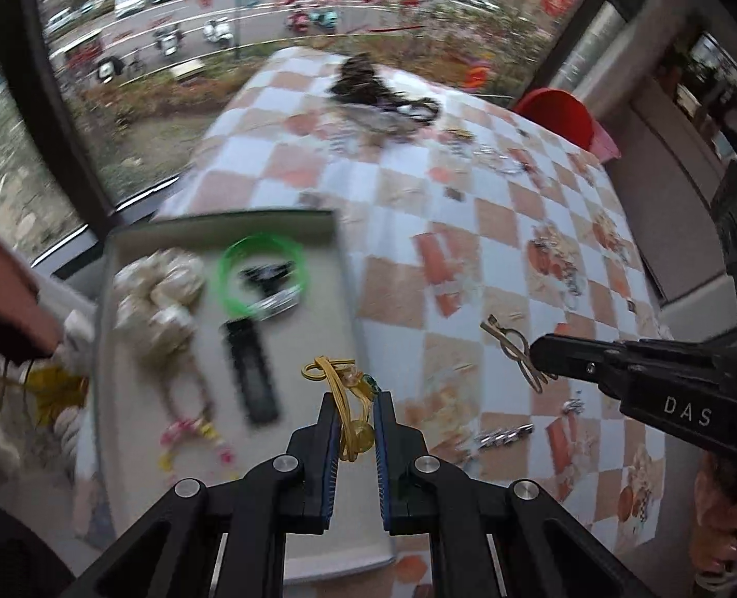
(1) What is the true 3D distance from pixel <434, 191> to pixel <351, 86>? Measure in cm.
Solution: 20.1 cm
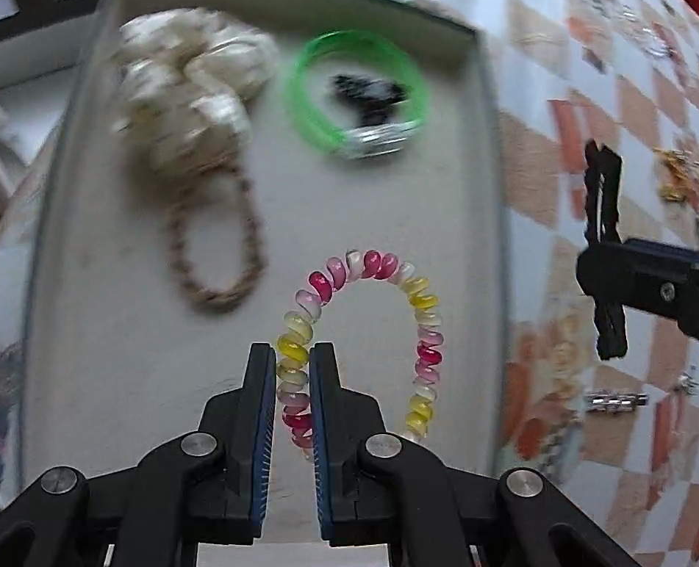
(2) What is the true 3D distance from pixel <243, 463> to pixel <240, 67>? Measure in cm.
Solution: 17.4 cm
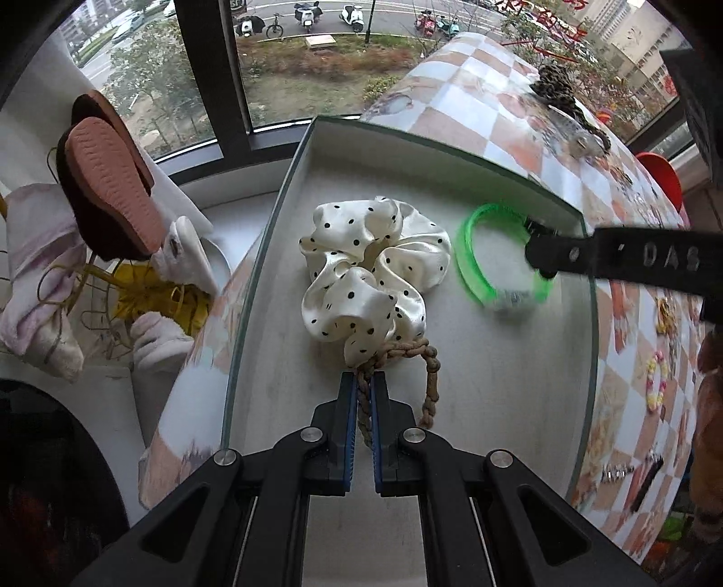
(3) What is the true 3D distance from pixel <374, 234> to pixel <235, 183>? Measure in cm.
Solution: 73.6 cm
